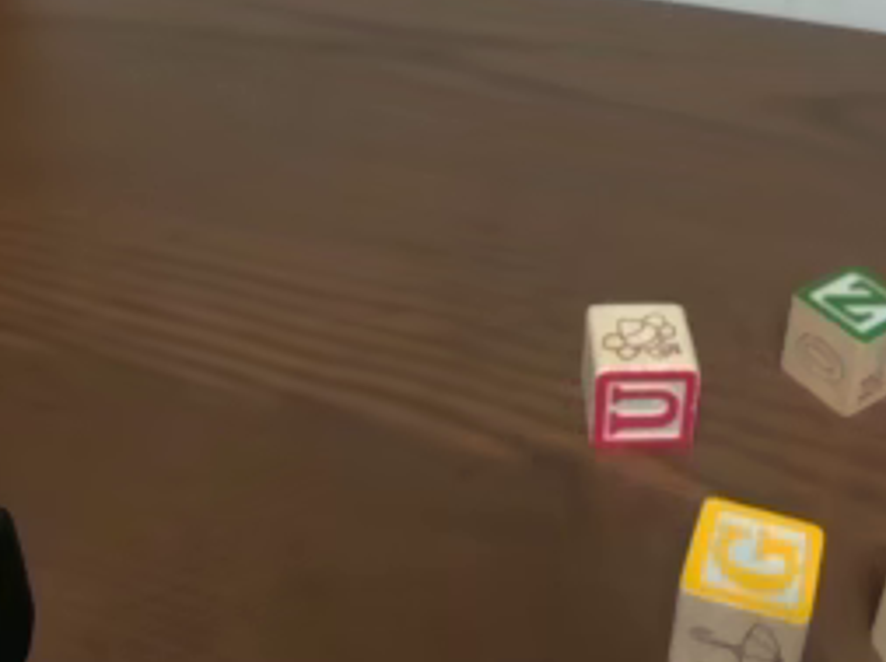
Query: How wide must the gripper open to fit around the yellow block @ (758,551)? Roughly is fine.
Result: Roughly 3 cm.
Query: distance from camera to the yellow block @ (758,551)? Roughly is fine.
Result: Close to 27 cm.
